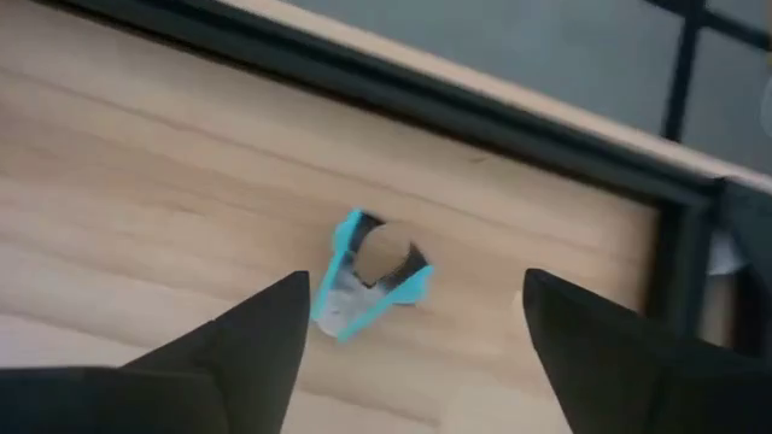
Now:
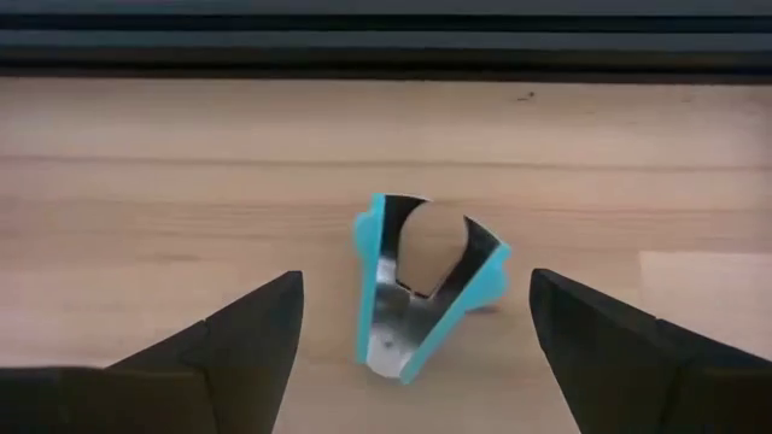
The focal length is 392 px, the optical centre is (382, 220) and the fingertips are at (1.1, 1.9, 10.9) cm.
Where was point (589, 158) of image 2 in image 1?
[504, 217]
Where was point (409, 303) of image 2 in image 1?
[357, 288]
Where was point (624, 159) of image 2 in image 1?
[526, 224]
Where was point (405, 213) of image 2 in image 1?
[371, 228]
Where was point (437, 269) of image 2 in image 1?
[381, 269]
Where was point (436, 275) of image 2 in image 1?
[379, 273]
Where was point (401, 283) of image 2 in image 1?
[355, 273]
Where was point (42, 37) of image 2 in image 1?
out of view
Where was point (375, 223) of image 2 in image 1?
[349, 230]
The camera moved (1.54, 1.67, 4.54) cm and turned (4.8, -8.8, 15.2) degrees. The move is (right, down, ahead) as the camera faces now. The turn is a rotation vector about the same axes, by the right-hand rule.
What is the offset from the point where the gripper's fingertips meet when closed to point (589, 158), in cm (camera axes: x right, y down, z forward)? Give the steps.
Match in image 1: (504, 217)
Lens distortion: small
Without the rotation = (504, 217) rotated by (-4.8, 8.8, -15.2) degrees = (572, 208)
Shift in y = 208 - 158 = 50 px
Pixels from centre = 208 - 220 = -12 px
Depth = (focal length * move down - pixels from centre * move ahead) / shift = (392 * 1.67 - (-12) * 4.54) / 50 = (654.64 - (-54.48)) / 50 = 709.12 / 50 = 14.2 cm
Right of the camera = (x - centre x) * depth / focal length = (589 - 382) * 14.2 / 392 = 7.5 cm
Down from the camera = (y - centre y) * depth / focal length = (158 - 220) * 14.2 / 392 = -2.2 cm
Offset = (right, down, depth) - fingertips = (7.5, -2.2, 14.2) - (1.1, 1.9, 10.9) = (6.4, -4.1, 3.3) cm
Between the fingers? no
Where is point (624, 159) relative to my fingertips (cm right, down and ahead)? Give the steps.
Match in image 1: (526, 224)
Lens distortion: small
Without the rotation = (526, 224) rotated by (-4.8, 8.8, -15.2) degrees = (598, 209)
Shift in y = 209 - 159 = 50 px
Pixels from centre = 209 - 220 = -11 px
Depth = (focal length * move down - pixels from centre * move ahead) / shift = (392 * 1.67 - (-11) * 4.54) / 50 = (654.64 - (-49.94)) / 50 = 704.58 / 50 = 14.1 cm
Right of the camera = (x - centre x) * depth / focal length = (624 - 382) * 14.1 / 392 = 8.7 cm
Down from the camera = (y - centre y) * depth / focal length = (159 - 220) * 14.1 / 392 = -2.2 cm
Offset = (right, down, depth) - fingertips = (8.7, -2.2, 14.1) - (1.1, 1.9, 10.9) = (7.6, -4.1, 3.2) cm
Between the fingers? no
